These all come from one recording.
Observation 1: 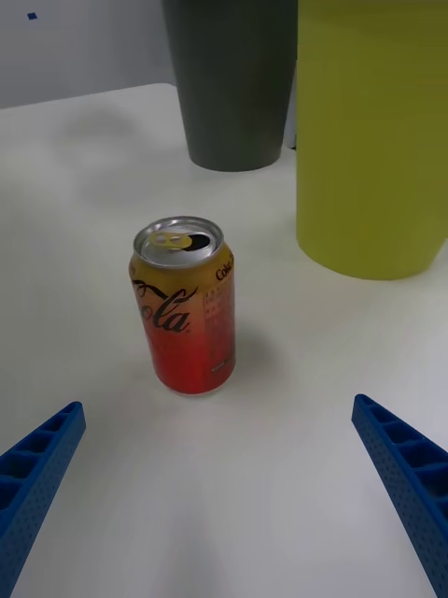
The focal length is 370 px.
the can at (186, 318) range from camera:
22 cm.
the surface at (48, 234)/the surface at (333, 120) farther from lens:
The surface at (48, 234).
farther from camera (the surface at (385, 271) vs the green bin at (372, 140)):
The surface at (385, 271).
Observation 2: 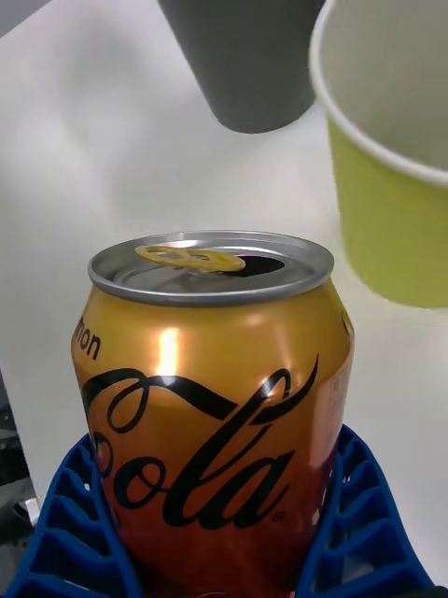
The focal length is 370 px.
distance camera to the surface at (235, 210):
49 cm.
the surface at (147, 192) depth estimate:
54 cm.
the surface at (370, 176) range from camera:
21 cm.
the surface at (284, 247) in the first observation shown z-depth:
43 cm.
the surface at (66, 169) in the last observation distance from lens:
60 cm.
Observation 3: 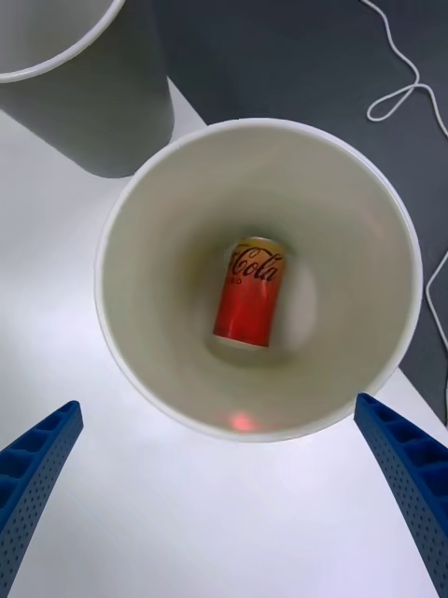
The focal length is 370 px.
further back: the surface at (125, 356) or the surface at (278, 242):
The surface at (278, 242).
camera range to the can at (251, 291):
39 cm.
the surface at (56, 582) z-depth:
45 cm.
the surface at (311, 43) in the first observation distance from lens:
29 cm.
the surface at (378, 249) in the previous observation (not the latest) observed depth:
30 cm.
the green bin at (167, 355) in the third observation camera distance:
31 cm.
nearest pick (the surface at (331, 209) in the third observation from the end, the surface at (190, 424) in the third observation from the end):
The surface at (190, 424) in the third observation from the end.
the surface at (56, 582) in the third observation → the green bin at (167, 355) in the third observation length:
37 cm.
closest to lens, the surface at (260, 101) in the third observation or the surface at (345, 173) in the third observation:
The surface at (345, 173) in the third observation.
